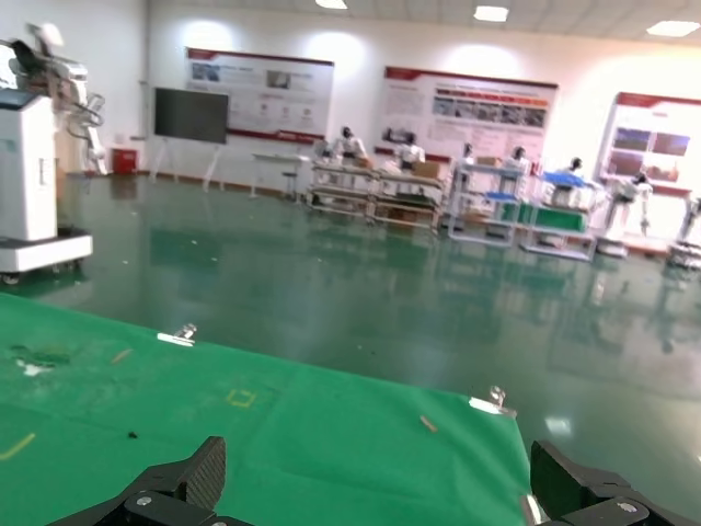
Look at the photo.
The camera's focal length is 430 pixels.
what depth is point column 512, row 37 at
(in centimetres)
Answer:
~679.7 cm
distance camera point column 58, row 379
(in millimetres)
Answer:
~652 mm
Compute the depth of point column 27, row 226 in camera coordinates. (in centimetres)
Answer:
~274.2 cm
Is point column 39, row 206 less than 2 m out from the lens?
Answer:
No
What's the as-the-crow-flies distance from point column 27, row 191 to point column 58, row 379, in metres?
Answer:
~2.687 m
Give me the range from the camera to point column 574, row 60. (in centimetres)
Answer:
~663.3 cm
